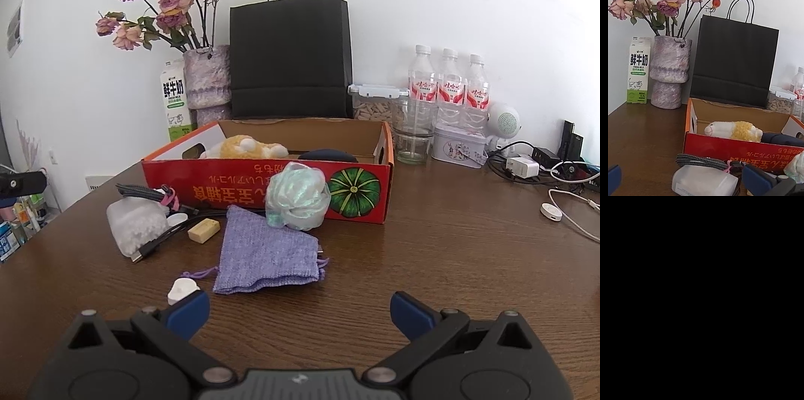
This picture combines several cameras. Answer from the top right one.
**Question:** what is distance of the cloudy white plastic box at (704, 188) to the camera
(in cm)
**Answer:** 24.5 cm

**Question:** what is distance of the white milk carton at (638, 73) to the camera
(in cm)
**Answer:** 61.3 cm

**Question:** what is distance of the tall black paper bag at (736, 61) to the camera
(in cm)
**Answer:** 55.5 cm

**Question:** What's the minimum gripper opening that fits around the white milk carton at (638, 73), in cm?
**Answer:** 6.9 cm

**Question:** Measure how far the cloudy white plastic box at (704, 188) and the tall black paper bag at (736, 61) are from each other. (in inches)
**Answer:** 17.1 in

